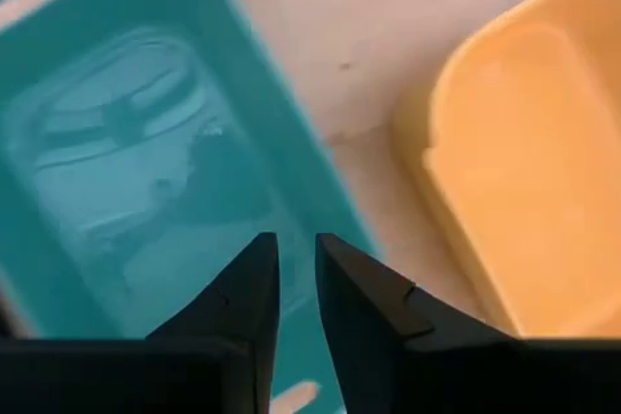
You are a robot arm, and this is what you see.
Prompt: How far apart are the fingertips and the yellow plastic tray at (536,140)?
Response: 21.1 cm

